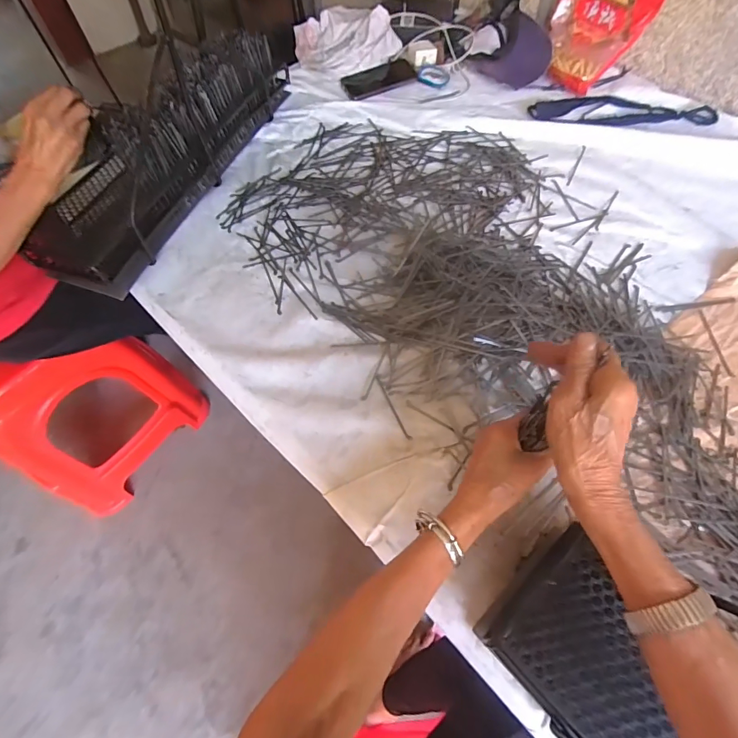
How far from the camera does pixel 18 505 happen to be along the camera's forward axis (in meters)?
1.113

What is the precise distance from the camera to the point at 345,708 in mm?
313

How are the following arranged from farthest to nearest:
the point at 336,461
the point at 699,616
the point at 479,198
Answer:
the point at 479,198 → the point at 336,461 → the point at 699,616

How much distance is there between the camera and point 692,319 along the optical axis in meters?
0.615

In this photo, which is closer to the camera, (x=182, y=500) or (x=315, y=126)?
(x=315, y=126)

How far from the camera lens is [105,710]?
0.879 m

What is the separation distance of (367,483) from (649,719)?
314mm

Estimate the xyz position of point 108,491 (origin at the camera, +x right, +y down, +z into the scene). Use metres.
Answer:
(-0.655, 0.310, 1.048)

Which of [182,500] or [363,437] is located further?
[182,500]

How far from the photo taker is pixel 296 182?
2.524ft

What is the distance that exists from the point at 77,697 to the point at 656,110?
1.725 meters

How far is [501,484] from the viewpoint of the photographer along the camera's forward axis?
15.49 inches

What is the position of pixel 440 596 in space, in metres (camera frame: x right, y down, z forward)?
(0.076, 0.243, 0.443)

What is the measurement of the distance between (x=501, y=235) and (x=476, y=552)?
50.4cm

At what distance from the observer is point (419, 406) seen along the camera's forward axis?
544mm

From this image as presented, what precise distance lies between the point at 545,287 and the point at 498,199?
20.7cm

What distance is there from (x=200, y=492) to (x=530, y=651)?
936mm

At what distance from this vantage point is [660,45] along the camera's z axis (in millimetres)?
859

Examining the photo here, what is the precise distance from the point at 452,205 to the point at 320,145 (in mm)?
310

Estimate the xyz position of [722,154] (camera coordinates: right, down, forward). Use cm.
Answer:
(65.4, -39.7, 76.9)

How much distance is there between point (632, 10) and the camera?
84.4cm

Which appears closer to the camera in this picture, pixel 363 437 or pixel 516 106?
pixel 363 437

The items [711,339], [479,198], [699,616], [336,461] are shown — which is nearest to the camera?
[699,616]
